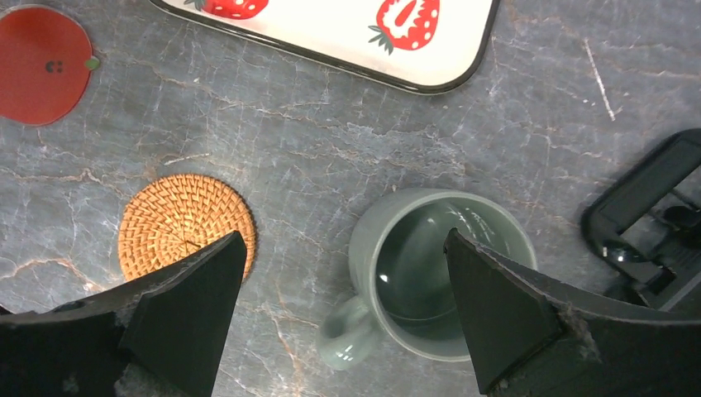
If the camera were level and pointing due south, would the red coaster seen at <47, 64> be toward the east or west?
east
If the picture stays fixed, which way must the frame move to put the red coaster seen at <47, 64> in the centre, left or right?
left
